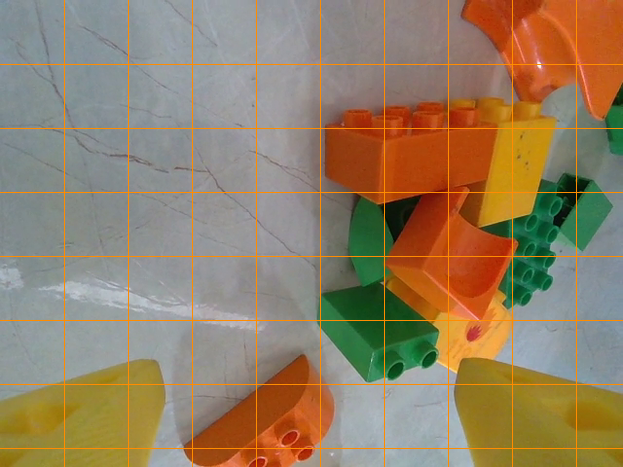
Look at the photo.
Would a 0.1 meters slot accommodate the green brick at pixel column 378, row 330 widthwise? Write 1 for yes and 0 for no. 1
